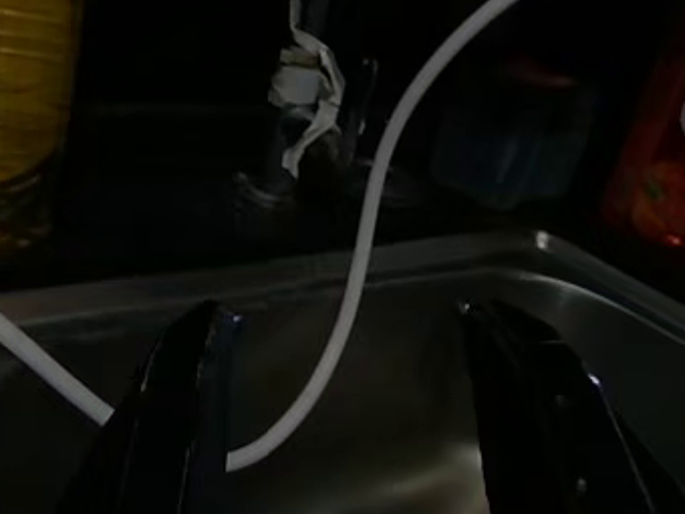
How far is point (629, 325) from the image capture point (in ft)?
2.05

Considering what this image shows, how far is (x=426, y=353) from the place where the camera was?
0.61 metres

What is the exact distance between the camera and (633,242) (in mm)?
678

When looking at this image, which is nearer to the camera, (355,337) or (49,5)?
(49,5)

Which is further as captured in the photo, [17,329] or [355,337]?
[355,337]

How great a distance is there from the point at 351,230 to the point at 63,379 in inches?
9.26

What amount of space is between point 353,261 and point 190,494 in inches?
17.66

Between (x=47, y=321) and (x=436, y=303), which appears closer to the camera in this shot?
(x=47, y=321)

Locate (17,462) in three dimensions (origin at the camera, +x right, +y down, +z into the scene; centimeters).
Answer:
(-15.0, 9.5, 36.8)

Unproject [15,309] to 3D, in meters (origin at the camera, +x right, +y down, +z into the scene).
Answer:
(-0.161, 0.026, 0.389)

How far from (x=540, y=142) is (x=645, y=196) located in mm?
92

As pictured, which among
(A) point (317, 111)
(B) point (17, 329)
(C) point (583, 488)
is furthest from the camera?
(A) point (317, 111)

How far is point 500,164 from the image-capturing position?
25.69 inches

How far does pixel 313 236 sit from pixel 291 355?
0.253 feet

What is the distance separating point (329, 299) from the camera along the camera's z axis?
0.52 metres

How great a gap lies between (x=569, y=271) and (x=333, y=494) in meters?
0.25

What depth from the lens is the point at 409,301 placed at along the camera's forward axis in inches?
22.81

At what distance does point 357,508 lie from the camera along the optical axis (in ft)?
1.93

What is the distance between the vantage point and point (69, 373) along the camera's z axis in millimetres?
381

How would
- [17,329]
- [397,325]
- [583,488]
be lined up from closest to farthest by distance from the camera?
[583,488] < [17,329] < [397,325]

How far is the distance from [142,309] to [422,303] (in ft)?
0.74

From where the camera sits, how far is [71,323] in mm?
406

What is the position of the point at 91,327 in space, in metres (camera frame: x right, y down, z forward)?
(-0.130, 0.036, 0.414)
